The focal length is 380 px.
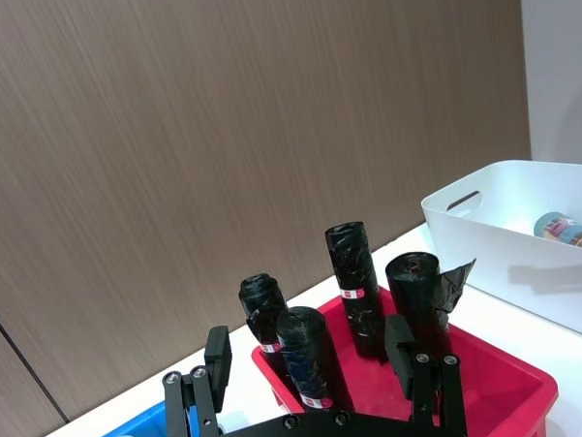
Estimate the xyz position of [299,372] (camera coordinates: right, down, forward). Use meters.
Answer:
(0.007, 0.119, 0.299)

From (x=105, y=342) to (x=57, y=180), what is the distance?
0.741ft

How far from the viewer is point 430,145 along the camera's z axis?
71.2cm

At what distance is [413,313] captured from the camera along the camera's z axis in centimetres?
32.4

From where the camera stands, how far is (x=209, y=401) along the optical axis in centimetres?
15.0

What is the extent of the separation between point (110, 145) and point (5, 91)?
4.68 inches

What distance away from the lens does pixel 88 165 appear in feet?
1.536

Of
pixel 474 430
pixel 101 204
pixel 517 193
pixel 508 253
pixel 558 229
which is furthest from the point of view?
pixel 517 193

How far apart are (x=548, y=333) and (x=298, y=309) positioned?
31.1 centimetres

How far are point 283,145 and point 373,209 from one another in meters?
0.213

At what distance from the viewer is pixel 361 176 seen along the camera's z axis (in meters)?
0.657

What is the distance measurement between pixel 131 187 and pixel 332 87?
1.102 feet

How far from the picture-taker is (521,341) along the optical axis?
428 mm

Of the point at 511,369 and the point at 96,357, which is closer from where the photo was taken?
the point at 511,369

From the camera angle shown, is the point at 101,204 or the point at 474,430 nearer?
the point at 474,430

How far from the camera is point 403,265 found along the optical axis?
0.330 metres

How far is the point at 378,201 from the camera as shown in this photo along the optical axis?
0.686 meters

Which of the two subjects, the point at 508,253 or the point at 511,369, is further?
the point at 508,253

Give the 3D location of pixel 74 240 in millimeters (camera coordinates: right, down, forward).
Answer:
(-273, 28, 479)

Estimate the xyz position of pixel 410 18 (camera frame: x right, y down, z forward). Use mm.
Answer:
(201, -337, 630)

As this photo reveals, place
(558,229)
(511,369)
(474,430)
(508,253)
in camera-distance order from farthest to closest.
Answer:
(558,229) > (508,253) > (474,430) > (511,369)

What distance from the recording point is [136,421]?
0.379 meters

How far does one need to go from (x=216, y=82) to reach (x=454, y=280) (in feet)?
1.277
